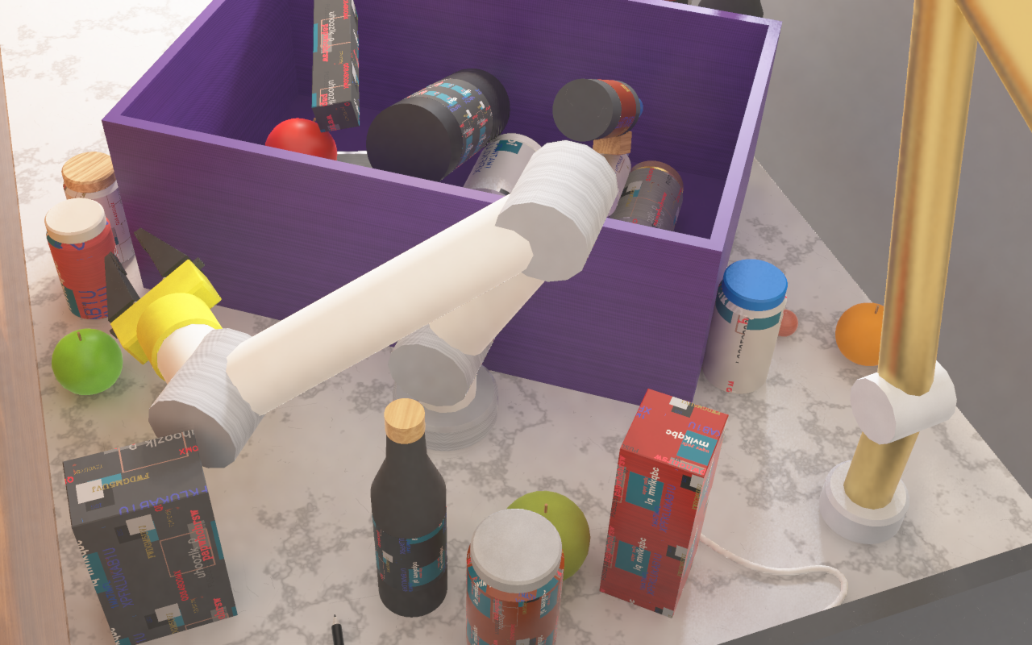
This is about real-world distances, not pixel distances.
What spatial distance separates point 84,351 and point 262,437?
0.189 metres

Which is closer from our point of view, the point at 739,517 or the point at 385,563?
the point at 385,563

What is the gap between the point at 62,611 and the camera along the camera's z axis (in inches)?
48.52

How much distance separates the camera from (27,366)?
1.408 meters

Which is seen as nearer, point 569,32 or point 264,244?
point 264,244

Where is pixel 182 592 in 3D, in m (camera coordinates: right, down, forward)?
(-0.271, 0.220, 0.986)

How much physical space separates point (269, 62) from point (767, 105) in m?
0.693

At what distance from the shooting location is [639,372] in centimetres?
118.6

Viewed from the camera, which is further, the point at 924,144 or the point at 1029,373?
the point at 1029,373

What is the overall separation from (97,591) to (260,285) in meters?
0.403

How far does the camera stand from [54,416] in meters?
1.185

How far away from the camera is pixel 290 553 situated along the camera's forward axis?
1.081m

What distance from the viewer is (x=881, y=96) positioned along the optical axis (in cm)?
144.6

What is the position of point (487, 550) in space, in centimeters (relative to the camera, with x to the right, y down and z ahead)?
(-2.2, 17.3, 92.5)

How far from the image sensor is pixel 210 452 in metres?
0.978

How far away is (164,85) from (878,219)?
2.820 ft

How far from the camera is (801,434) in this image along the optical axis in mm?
1198

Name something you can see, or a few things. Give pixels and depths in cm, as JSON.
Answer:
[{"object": "block", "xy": [613, 144], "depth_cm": 132.2}]
